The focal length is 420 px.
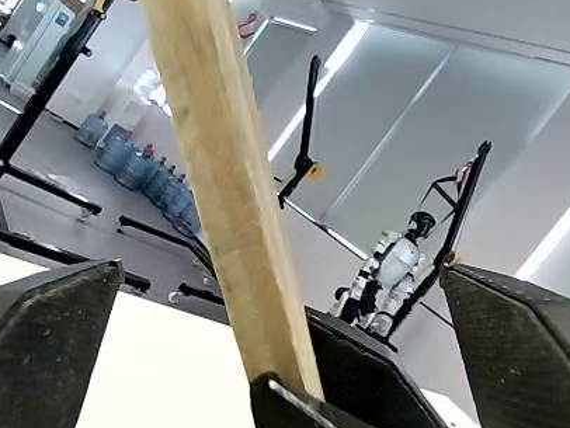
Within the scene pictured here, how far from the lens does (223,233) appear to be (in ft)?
0.31

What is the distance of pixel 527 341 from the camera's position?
0.07m

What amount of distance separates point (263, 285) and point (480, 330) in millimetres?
45

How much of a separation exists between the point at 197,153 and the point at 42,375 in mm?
49

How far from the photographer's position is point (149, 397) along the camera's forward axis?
1.153 feet

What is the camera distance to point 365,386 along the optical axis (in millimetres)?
125

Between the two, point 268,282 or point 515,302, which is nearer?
point 515,302

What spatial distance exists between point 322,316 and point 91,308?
0.07 m

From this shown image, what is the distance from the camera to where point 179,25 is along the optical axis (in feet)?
0.28

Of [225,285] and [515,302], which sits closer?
[515,302]

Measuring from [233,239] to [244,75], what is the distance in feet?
0.12

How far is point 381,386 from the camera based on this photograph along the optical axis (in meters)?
0.13

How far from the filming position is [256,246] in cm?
9.5

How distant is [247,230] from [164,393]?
33.0 cm

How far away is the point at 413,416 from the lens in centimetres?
12.2

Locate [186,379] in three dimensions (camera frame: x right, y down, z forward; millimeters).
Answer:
(-97, 163, 412)

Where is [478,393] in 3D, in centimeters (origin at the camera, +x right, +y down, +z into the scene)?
(3.8, 3.6, 8.2)

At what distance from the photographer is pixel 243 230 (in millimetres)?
95

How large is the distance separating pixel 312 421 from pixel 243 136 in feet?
0.19

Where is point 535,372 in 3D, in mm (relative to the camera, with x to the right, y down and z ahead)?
(38, 24, 63)
